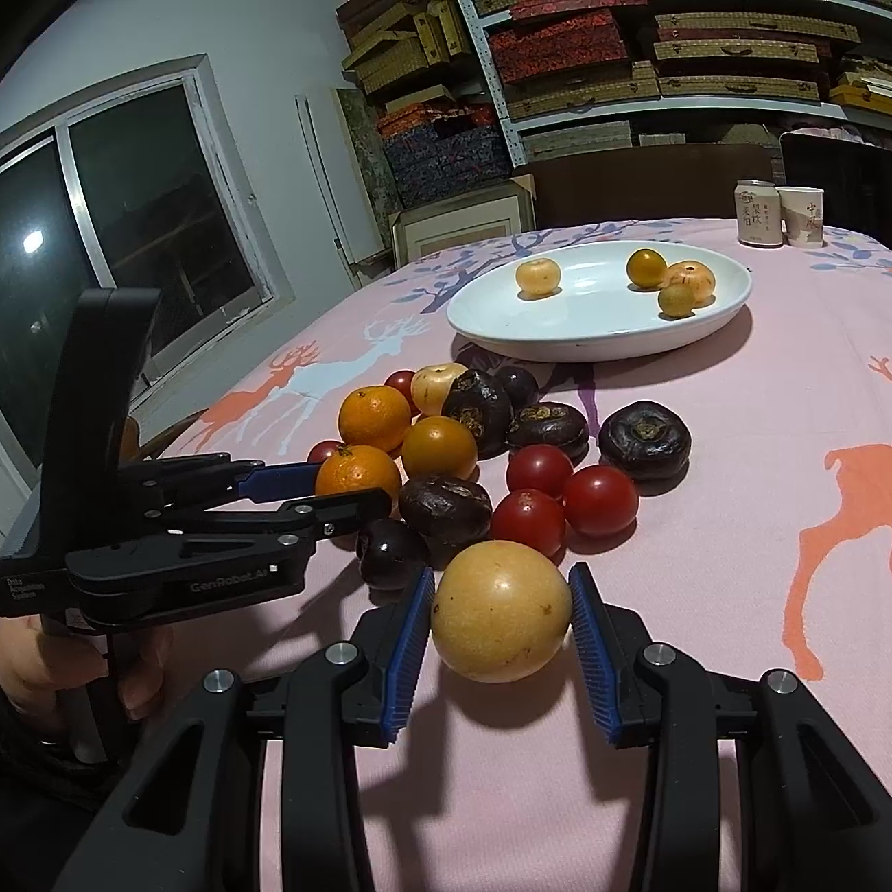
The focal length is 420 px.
**Of the two upright gridlines in a rule-of-thirds overlay, which one, left or right, is more distant from the can located at x=757, y=196?**
left

**Tapping the paper cup located at x=802, y=202 on its left side as the camera sees it: will that move the paper cup located at x=802, y=202 away from the pale yellow round fruit located at x=501, y=608?**
yes

**Suppose a bug flipped the camera feed horizontally. Would the can located at x=757, y=196 then show up to the right or left of the pale yellow round fruit located at x=501, y=608?**
left

**Suppose the white oval plate located at x=596, y=320 moved straight down the image without any sideways drift. Would it end up in the right half of the frame?**
yes

